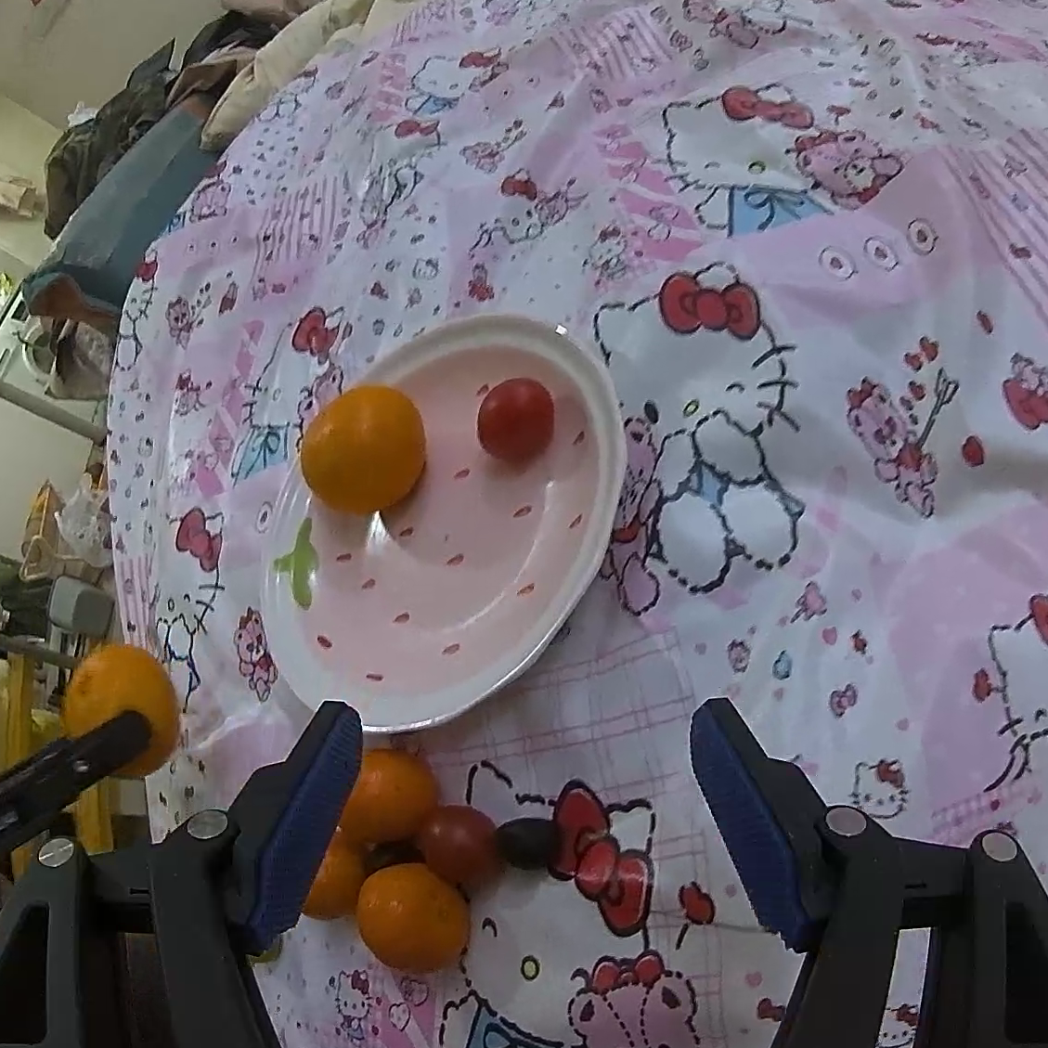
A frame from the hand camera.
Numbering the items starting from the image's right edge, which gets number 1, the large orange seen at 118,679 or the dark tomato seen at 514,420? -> the dark tomato
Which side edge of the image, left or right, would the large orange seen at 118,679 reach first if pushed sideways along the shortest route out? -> left
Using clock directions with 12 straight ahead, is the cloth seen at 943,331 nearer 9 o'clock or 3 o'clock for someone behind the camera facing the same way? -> 3 o'clock
